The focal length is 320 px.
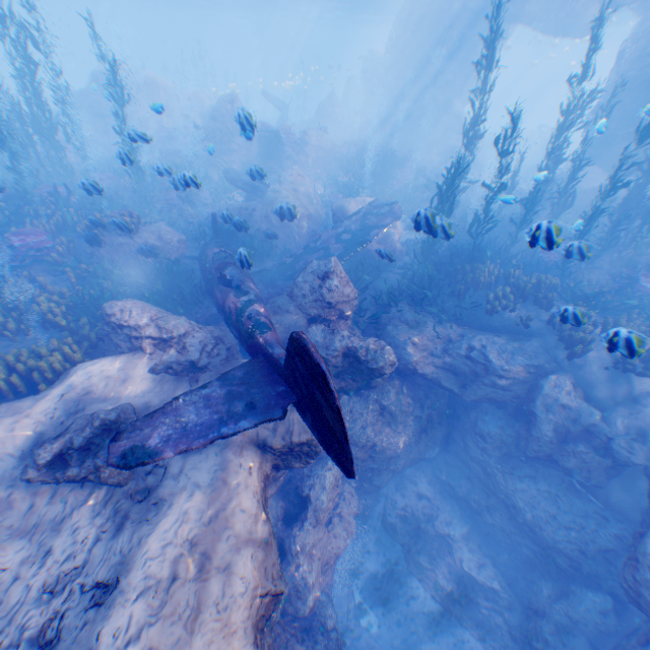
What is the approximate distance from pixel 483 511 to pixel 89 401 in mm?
11714

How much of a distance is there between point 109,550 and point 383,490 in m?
11.0

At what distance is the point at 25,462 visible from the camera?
5.37m

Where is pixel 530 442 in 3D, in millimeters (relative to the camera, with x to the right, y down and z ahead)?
(5824, 3322, 9203)

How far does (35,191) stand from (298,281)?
1185 cm

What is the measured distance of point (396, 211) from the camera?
1138 cm

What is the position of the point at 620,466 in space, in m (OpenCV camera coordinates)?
(7.62, 3.66, 8.39)

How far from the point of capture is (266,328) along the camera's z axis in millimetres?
6168

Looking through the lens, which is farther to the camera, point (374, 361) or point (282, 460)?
point (374, 361)

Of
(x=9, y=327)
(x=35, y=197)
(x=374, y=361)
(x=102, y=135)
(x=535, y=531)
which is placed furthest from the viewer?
(x=102, y=135)

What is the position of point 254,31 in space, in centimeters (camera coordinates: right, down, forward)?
(-1205, -5004, 5550)

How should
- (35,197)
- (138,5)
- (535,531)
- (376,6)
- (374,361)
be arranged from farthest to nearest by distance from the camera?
(138,5) > (376,6) > (35,197) > (535,531) > (374,361)

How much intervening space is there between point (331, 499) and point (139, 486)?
4.37m

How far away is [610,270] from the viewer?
1250cm

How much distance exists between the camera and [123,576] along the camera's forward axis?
4.10 m

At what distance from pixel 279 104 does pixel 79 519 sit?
37.3 metres

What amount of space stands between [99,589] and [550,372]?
10.9m

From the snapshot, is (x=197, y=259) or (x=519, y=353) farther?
(x=197, y=259)

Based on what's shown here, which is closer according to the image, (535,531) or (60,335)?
(60,335)

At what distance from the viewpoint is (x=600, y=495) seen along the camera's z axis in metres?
8.70

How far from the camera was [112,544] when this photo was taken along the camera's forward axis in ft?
14.9

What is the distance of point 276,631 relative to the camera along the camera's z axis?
6.54m

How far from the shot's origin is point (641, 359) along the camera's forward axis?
28.9ft
